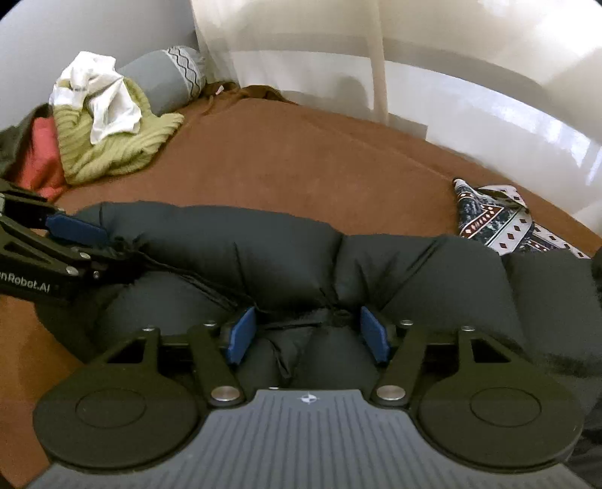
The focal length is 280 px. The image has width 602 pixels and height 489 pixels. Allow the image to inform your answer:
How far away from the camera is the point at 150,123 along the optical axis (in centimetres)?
36.9

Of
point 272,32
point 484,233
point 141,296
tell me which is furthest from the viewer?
point 272,32

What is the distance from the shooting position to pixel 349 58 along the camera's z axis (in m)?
0.370

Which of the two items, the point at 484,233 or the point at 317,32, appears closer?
the point at 484,233

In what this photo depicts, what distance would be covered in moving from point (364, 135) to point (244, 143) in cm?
16.6

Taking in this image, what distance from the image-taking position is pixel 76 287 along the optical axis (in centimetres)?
10.6

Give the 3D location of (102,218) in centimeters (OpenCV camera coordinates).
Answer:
(-16.4, -2.3, 17.9)

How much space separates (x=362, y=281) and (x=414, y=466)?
0.100m

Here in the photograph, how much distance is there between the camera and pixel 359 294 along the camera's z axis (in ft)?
0.427

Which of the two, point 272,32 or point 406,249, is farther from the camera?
point 272,32

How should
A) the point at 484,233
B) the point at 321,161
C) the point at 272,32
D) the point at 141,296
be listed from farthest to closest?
the point at 272,32 > the point at 321,161 > the point at 484,233 > the point at 141,296

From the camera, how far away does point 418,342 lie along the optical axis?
3.07 inches

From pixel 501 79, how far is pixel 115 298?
0.444m

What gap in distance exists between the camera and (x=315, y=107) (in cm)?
48.0

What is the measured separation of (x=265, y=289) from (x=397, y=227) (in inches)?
5.61

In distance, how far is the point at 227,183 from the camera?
0.282 m

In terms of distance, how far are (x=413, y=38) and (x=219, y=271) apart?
388 mm

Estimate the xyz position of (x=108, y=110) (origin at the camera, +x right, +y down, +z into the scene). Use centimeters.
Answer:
(-31.9, -22.2, 32.5)

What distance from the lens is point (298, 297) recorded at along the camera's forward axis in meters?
0.125

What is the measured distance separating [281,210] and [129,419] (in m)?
0.218

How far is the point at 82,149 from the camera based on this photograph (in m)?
0.297

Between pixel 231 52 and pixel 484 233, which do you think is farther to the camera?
pixel 231 52

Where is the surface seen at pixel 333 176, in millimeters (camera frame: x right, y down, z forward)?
(29, -73, 283)
